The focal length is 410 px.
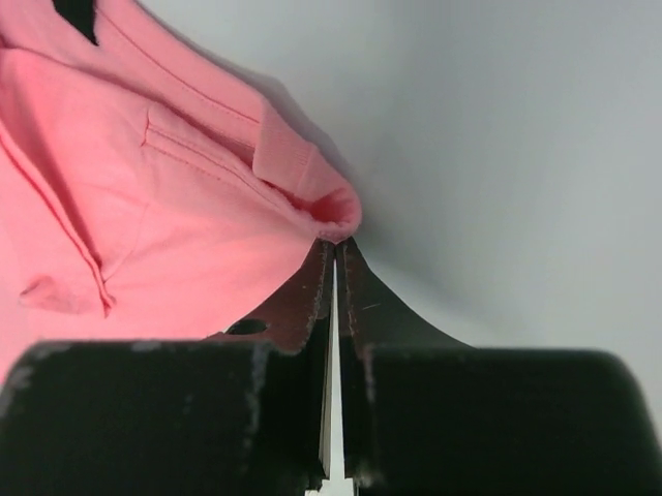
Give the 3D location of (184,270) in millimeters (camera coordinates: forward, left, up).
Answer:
(211, 78, -15)

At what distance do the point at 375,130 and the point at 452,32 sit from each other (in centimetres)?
4.2

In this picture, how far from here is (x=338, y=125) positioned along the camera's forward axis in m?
0.158

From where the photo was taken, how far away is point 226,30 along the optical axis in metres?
0.160

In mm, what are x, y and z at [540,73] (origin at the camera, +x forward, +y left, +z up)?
(124, -67, 53)

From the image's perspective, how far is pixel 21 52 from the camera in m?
0.182

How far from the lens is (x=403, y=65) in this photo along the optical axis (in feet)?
0.457

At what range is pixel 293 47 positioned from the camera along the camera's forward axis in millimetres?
153

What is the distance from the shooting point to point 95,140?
19.2 cm

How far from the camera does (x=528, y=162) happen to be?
0.135 metres

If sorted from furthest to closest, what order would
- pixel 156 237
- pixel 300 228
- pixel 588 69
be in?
pixel 156 237
pixel 300 228
pixel 588 69

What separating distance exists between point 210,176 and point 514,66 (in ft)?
0.411

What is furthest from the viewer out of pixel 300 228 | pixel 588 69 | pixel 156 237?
pixel 156 237

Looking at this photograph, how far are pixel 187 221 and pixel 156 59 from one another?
0.234 feet

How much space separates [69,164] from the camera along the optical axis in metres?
0.207

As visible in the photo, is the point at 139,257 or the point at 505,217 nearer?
the point at 505,217

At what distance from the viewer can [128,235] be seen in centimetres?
21.5

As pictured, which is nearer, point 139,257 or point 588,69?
point 588,69

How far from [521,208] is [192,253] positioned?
0.500 ft

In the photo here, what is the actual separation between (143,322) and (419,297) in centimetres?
18.2

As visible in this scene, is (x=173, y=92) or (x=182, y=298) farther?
(x=182, y=298)

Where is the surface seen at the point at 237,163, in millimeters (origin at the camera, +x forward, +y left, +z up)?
(167, 39, 33)

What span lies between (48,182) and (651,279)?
0.928ft
